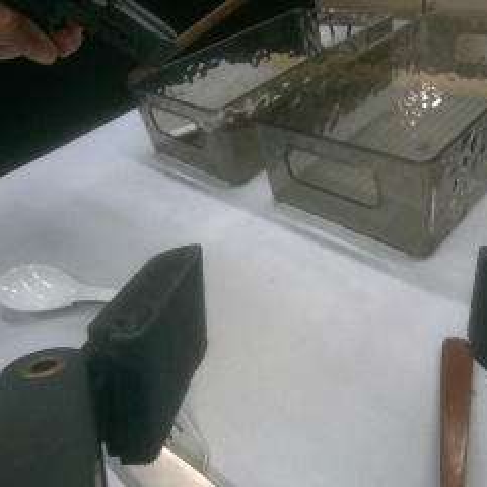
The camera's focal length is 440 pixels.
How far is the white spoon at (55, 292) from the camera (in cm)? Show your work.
Actual size ≈ 3.2 cm
Opposite edges: (55, 268), (55, 309)
Size in pixels = 309 - 268 = 41 px
Distance = focal length × actual size / size in pixels = 440 × 3.2 / 41 = 34.3 cm
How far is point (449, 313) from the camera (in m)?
0.26
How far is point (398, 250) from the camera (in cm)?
31.0
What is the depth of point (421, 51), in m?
0.47
